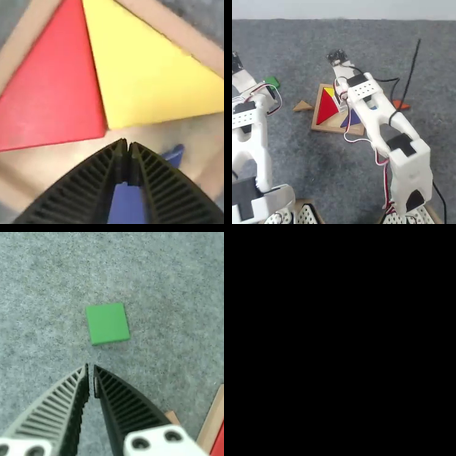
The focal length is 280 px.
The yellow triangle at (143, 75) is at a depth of 5.0 inches.
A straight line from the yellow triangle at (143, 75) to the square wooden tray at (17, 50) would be 2.3 inches long.
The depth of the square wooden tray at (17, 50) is 5.1 inches.
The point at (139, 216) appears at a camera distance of 5.7 inches.
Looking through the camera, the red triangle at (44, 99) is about 5.2 inches away.
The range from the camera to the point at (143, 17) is 4.7 inches.
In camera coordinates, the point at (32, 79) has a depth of 5.2 inches.
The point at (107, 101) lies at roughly 5.1 inches from the camera.
